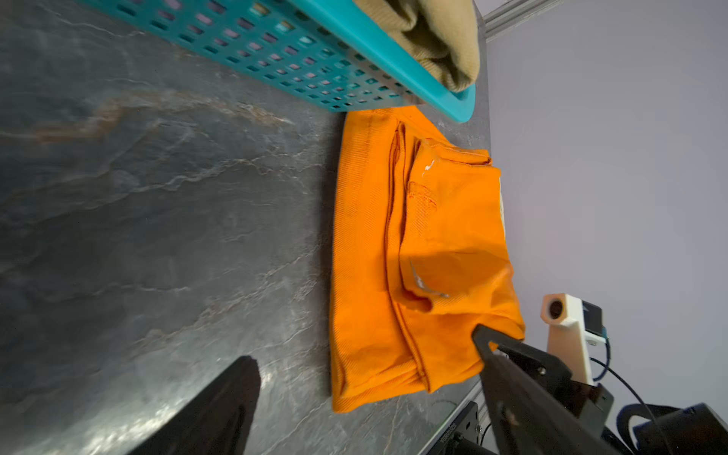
> Is the teal basket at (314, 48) on the left or right of the gripper as seen in the photo?
left
> Compute the depth of the teal basket in camera coordinates.
122 mm
